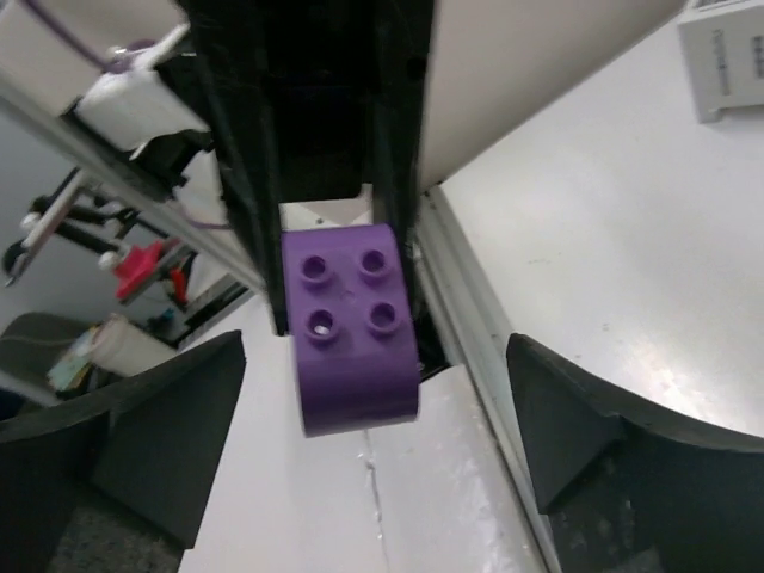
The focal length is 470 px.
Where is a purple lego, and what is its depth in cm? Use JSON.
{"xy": [351, 327], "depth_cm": 12.8}
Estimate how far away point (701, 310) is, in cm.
42.0
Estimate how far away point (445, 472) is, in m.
0.476
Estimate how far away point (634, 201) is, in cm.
53.0
